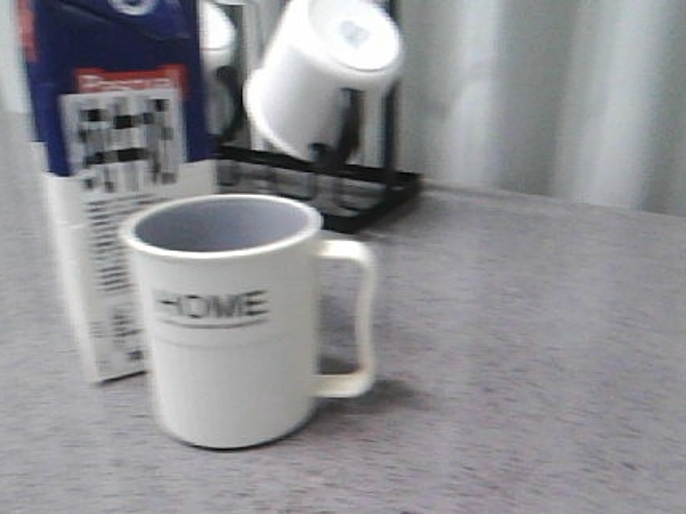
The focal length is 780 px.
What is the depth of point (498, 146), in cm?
70.1
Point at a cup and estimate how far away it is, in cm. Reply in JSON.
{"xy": [224, 264], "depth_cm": 30.5}
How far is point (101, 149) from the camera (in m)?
0.35
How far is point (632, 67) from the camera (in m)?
0.63
